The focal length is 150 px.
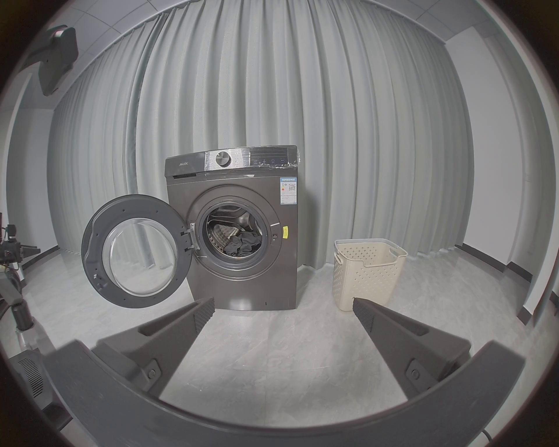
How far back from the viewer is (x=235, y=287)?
0.724 meters

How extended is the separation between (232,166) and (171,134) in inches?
33.64

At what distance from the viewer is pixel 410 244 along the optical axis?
115.1 cm

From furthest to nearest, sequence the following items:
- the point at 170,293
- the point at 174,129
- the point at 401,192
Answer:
1. the point at 401,192
2. the point at 174,129
3. the point at 170,293

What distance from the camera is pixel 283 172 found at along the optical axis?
58.0 centimetres

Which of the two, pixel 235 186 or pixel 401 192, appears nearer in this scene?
pixel 235 186

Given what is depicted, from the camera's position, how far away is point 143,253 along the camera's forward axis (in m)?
1.063

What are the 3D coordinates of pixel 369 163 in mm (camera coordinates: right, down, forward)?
(649, -431, 961)

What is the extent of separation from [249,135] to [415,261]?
6.018 feet

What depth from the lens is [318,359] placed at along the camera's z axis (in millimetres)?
494

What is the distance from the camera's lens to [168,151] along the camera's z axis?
93.8 cm

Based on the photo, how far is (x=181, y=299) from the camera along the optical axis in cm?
83.1

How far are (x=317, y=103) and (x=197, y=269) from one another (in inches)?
49.42

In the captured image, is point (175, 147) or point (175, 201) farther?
point (175, 147)

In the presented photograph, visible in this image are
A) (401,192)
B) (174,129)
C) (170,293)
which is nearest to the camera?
(170,293)

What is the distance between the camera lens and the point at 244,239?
32.87 inches

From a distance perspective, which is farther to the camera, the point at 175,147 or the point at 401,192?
the point at 401,192

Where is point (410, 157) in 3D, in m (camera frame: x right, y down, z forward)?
(1.068, -0.540, 0.927)

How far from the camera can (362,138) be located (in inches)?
36.01

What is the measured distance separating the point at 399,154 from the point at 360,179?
434 mm

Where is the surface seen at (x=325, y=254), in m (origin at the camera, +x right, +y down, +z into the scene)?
(0.381, 0.262, 1.214)

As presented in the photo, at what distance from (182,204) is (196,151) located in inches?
24.30

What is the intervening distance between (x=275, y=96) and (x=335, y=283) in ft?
4.310
